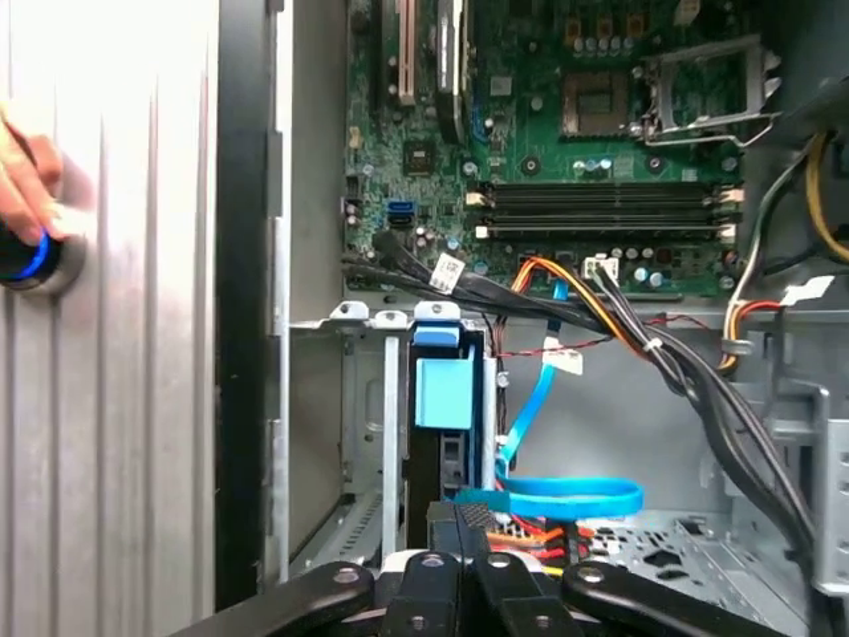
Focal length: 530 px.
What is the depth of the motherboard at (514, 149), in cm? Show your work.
Real span ≈ 24.4 cm
Endpoints: (346, 149), (742, 149)
Span in the image = 742 − 346 = 396 px
Depth = focal length × real span ÷ span in the image = 530 × 24.4 ÷ 396 = 32.7 cm
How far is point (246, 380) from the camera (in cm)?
19.3
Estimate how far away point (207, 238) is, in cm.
38.2
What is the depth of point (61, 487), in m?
0.401
